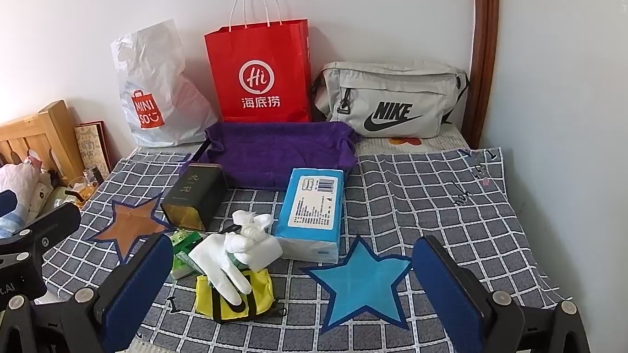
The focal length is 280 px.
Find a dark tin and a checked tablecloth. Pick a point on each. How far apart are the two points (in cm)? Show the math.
Dark tin: at (195, 194), depth ≈ 45.6 cm
Checked tablecloth: at (424, 192), depth ≈ 50.0 cm
Gap across the image ≈ 41.9 cm
Depth gap = 50.0 - 45.6 = 4.4 cm
Total distance = √(gap across the image² + depth gap²) = √(41.9² + 4.4²) = 42.1 cm
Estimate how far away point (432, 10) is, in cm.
61.7
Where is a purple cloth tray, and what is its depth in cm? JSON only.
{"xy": [282, 150], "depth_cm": 65.1}
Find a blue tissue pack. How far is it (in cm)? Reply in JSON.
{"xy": [314, 210], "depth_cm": 41.2}
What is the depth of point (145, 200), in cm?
54.1
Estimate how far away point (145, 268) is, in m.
0.084
